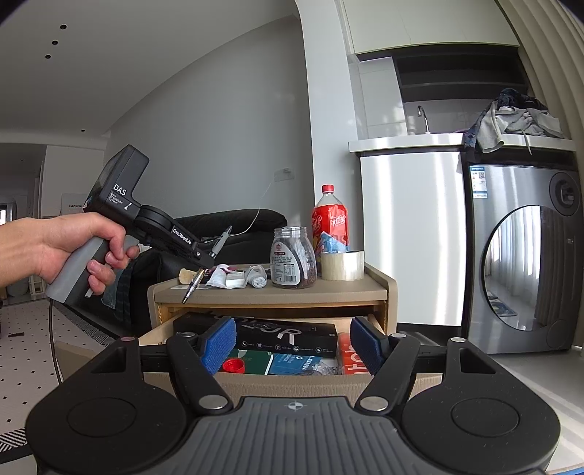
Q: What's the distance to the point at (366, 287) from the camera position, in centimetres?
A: Estimated at 44.5 cm.
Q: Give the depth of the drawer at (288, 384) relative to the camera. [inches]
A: I'd say 7.1 in.
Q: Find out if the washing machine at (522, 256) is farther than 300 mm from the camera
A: Yes.
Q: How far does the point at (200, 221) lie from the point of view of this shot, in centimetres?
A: Roughly 206.5 cm.
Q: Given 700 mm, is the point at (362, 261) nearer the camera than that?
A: Yes.
